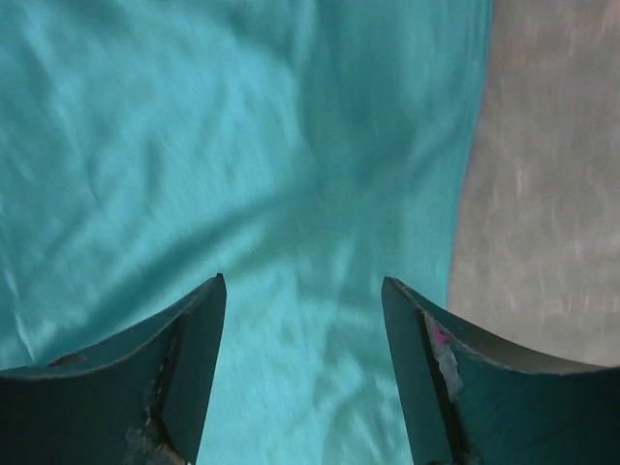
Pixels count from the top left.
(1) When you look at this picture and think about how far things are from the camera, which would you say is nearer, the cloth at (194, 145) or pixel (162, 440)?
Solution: Pixel (162, 440).
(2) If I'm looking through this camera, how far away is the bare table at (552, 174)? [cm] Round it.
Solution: 18 centimeters.
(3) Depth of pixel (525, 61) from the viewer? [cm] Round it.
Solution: 16 centimeters.
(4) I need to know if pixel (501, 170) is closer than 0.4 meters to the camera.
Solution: Yep.
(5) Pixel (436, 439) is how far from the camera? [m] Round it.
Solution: 0.09 meters.
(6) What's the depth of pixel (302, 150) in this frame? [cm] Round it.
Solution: 18 centimeters.
